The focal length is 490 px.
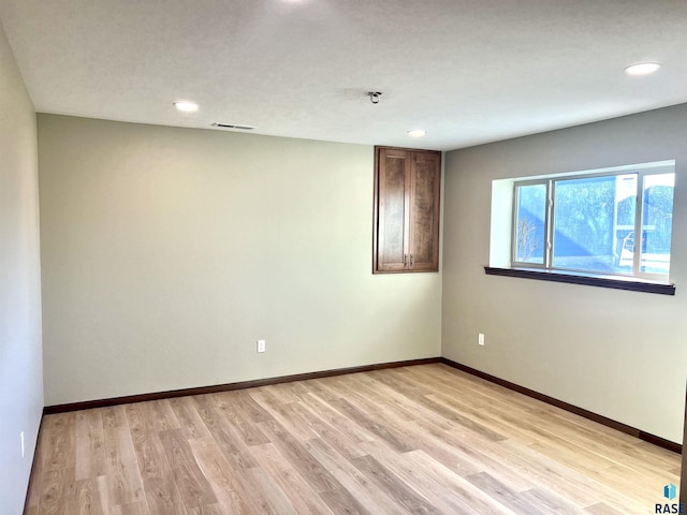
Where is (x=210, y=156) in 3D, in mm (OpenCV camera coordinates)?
(-1151, -881, 4254)

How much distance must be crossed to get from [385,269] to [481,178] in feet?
4.36

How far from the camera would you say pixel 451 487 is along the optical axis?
2795 millimetres

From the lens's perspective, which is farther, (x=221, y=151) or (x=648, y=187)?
(x=221, y=151)

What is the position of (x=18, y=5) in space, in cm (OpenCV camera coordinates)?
(-124, -96, 187)

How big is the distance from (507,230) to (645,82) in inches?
89.2

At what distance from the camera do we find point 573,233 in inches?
164

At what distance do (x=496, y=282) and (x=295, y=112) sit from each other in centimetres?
256

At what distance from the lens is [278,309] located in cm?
463

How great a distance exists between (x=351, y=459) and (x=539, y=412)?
1.78 m

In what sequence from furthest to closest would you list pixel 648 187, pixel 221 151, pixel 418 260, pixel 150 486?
pixel 418 260
pixel 221 151
pixel 648 187
pixel 150 486

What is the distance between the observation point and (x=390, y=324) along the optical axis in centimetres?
520

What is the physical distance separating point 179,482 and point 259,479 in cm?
45

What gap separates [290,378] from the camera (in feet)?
15.5

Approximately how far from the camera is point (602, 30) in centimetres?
204

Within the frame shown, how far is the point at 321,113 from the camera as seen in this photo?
3555mm

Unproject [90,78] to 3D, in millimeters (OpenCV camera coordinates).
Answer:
(-1440, -1018, 2791)

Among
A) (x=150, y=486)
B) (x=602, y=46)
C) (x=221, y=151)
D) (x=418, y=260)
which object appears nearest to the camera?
(x=602, y=46)

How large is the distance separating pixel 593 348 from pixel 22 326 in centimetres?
387

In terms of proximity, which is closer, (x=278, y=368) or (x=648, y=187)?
(x=648, y=187)

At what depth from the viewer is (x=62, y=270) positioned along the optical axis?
380 cm

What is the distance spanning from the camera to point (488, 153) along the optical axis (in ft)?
15.7

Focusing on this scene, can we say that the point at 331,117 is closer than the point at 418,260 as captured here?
Yes
